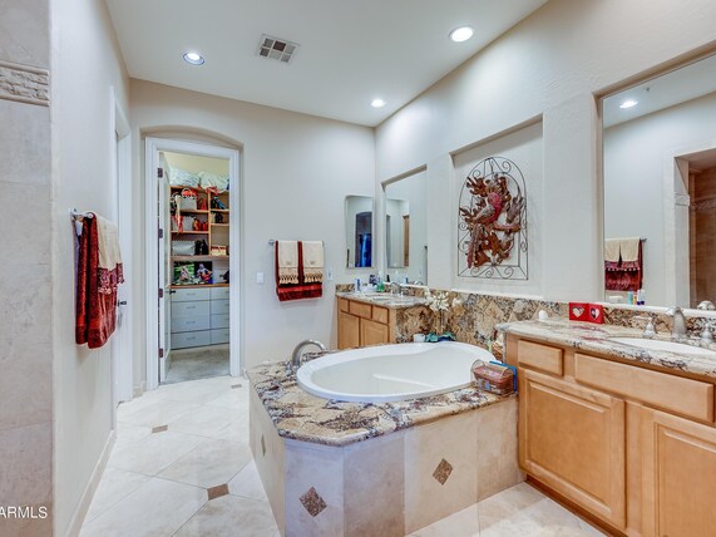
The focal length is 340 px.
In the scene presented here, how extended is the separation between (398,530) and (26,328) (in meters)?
1.71

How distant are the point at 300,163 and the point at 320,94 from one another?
0.77 m

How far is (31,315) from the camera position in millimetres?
1246

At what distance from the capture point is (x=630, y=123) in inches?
76.6

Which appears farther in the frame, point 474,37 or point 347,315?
point 347,315

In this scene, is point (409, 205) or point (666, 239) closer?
point (666, 239)

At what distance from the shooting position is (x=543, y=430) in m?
1.77

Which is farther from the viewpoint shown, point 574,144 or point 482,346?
point 482,346

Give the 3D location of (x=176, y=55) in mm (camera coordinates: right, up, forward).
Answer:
(-1520, 1778, 2855)

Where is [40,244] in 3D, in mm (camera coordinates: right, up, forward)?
(-1165, 90, 1255)

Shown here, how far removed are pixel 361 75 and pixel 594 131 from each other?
2.03 meters

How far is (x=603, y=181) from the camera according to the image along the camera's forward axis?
2.03 meters

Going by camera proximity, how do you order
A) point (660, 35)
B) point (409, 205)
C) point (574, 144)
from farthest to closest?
point (409, 205) → point (574, 144) → point (660, 35)

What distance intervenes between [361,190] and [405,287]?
1.41 m

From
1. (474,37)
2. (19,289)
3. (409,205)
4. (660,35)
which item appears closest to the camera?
(19,289)

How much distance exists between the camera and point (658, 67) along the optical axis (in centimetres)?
176

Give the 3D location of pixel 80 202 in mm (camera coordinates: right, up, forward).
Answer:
(-1353, 321, 1668)

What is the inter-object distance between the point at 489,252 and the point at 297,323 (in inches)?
87.5

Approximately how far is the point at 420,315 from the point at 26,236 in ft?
8.82

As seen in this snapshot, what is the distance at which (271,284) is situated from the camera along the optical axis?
3793 millimetres

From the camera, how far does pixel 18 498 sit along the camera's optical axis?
1.22 metres

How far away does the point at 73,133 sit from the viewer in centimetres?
155

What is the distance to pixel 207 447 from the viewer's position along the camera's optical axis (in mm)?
2319
